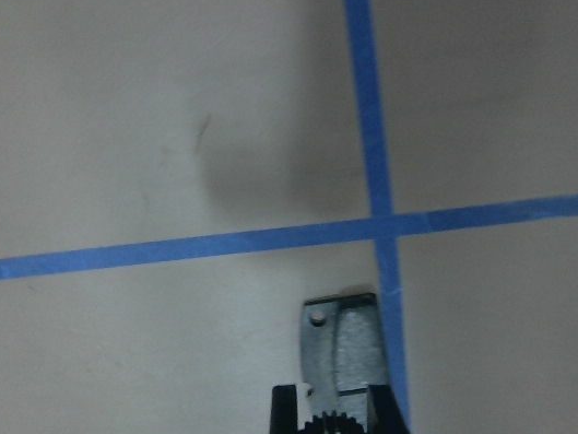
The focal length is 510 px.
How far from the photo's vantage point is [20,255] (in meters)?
0.202

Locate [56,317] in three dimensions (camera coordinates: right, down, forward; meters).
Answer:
(-0.096, 0.042, 0.209)

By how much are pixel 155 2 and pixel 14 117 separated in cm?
6.8

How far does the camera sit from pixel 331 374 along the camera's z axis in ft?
0.695

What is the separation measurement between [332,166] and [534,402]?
137 mm

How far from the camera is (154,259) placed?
0.663 ft

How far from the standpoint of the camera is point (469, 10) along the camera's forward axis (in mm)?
177

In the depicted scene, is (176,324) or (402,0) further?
(176,324)

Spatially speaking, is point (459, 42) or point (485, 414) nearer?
point (459, 42)

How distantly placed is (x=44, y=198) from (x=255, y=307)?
0.304 ft

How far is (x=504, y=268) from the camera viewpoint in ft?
0.660

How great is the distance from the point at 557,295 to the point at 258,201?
12.7cm

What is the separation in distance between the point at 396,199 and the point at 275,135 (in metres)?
0.052

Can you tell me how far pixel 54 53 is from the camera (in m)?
0.184

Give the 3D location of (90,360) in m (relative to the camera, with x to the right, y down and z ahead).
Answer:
(-0.084, 0.061, 0.214)

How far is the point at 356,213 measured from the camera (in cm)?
19.7

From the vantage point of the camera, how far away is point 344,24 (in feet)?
0.589

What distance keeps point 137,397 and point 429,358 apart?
0.127 m

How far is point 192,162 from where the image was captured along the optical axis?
19.2 centimetres

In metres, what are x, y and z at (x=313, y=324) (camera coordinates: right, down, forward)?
(0.010, 0.044, 0.208)
